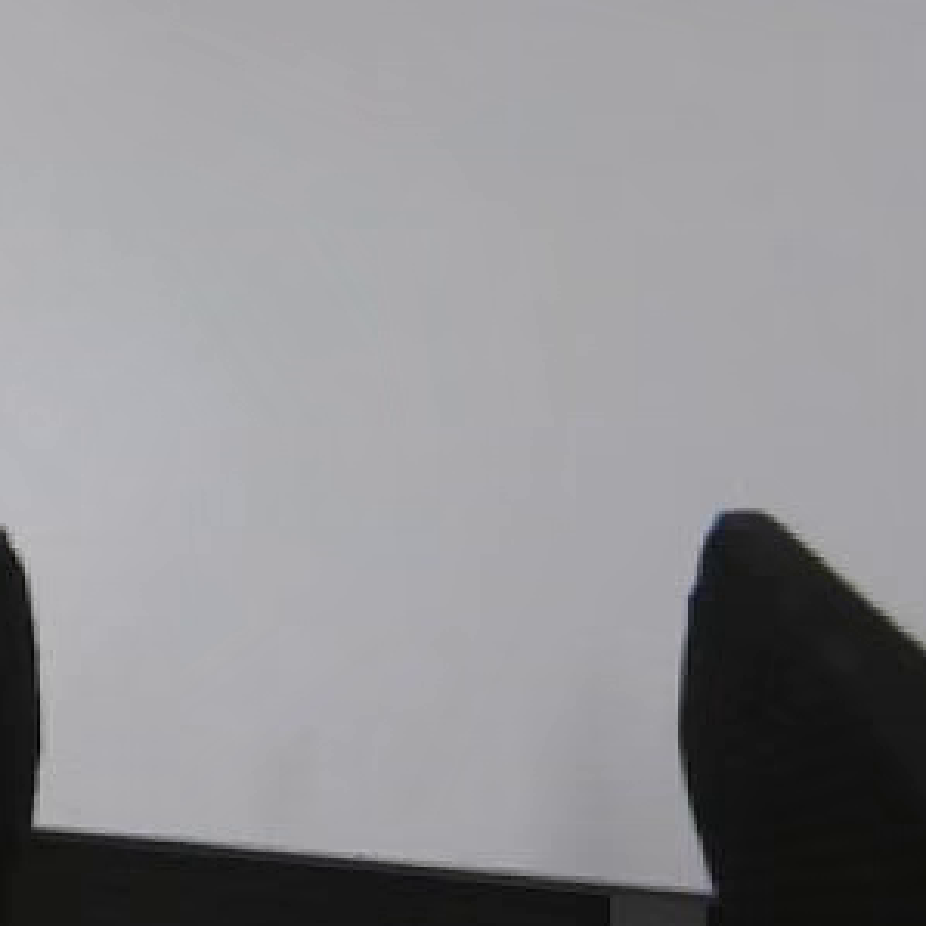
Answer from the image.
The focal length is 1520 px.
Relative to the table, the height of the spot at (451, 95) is 0.0 centimeters.
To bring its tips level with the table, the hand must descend 19.6 centimeters.
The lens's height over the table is 31.6 centimeters.
